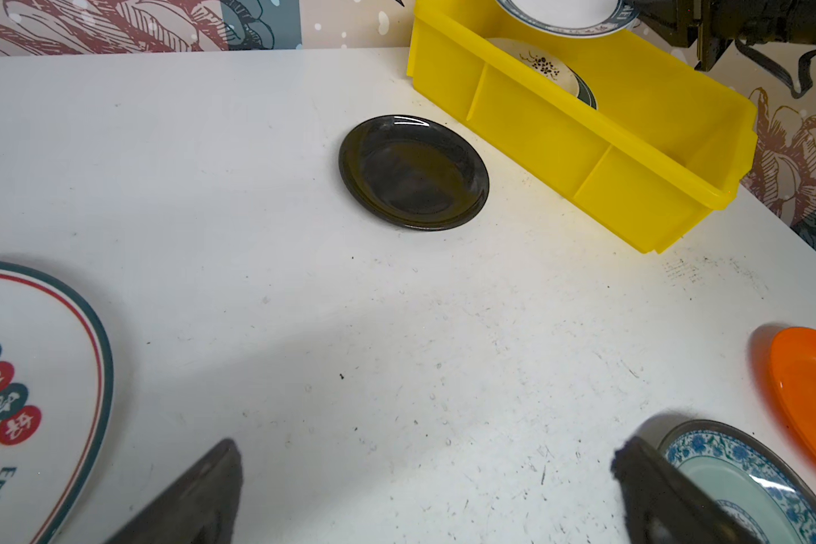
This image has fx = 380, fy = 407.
How wide does the round glossy black plate measure? If something is missing from the image, reply "none". To fit around the round glossy black plate, the fingers should spread 0.149 m.
